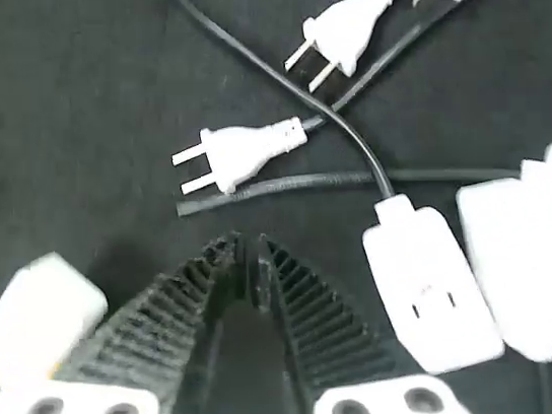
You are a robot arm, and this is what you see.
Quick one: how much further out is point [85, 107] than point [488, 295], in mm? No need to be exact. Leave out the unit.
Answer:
50
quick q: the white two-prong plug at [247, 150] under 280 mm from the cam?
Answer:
Yes.
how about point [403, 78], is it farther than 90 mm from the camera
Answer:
Yes.
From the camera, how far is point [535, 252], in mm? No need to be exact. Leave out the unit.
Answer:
137
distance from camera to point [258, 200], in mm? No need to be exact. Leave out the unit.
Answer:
185
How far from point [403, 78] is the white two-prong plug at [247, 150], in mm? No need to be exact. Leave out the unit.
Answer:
64
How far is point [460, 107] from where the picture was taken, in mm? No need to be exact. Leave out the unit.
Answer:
166
